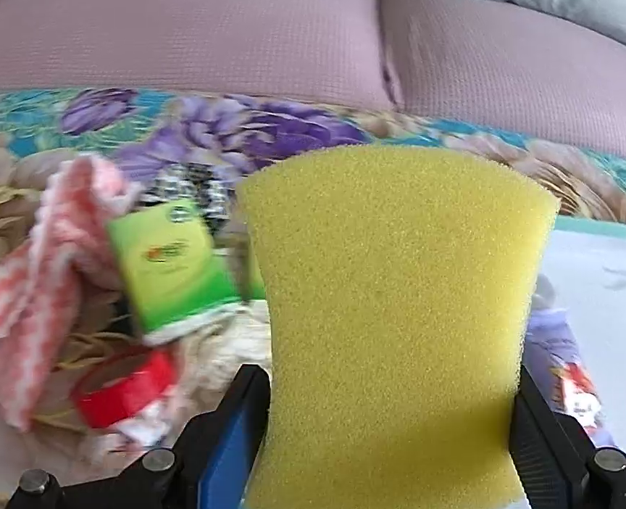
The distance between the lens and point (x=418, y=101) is four hundred forty-eight millimetres.
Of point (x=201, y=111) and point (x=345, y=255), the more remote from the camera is point (x=201, y=111).
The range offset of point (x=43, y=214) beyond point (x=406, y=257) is one hundred twenty-five millimetres.
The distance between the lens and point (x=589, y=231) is two hundred eighty-three millimetres.
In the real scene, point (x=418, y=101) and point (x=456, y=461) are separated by four hundred nineteen millimetres, point to point.
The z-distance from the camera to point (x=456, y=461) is ninety-six millimetres.
